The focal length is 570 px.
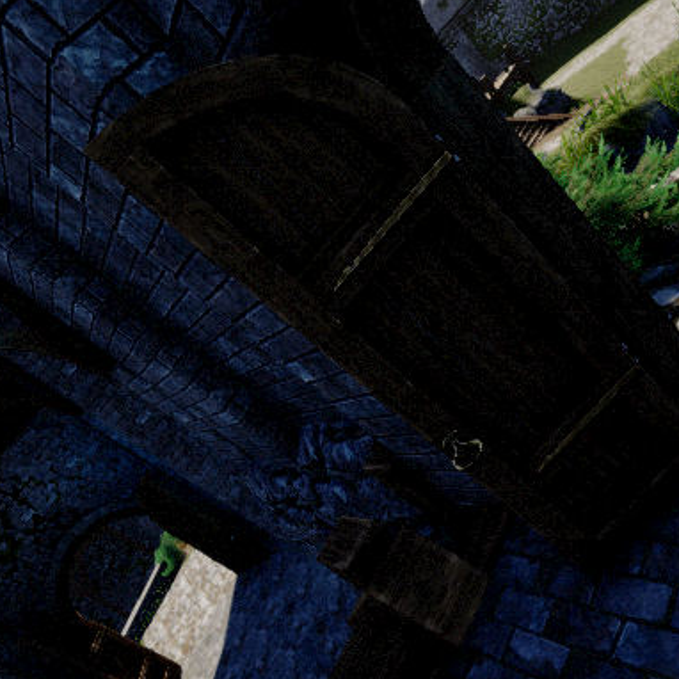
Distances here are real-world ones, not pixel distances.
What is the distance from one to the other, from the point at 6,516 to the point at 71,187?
12.0m

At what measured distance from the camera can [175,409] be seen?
248 inches

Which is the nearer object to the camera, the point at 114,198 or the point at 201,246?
the point at 201,246

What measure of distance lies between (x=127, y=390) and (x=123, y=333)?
6384mm

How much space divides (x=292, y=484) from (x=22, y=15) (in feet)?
14.5

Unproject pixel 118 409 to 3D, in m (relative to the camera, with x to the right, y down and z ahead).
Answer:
(-4.02, 1.37, 10.73)

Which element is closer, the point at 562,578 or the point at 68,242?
the point at 562,578

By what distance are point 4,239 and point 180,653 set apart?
41.3ft

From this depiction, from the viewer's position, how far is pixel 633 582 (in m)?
2.32

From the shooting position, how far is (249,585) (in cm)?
1321

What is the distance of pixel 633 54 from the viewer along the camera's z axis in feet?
102

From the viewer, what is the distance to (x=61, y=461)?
42.9 ft

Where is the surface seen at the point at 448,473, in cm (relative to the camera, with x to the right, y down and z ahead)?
(67, 84, 336)

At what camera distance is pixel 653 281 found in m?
3.87

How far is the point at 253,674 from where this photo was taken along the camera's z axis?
33.8ft

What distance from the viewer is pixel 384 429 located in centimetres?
334

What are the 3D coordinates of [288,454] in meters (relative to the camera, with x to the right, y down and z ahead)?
(-0.46, 1.12, 5.34)

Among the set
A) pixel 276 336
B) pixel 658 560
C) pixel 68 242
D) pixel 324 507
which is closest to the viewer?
pixel 658 560

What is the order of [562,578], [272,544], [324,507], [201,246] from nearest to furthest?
1. [201,246]
2. [562,578]
3. [324,507]
4. [272,544]

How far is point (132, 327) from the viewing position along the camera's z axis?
16.3ft

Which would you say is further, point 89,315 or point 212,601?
point 212,601

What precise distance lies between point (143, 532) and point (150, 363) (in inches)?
1352

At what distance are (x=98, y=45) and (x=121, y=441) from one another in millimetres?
12223
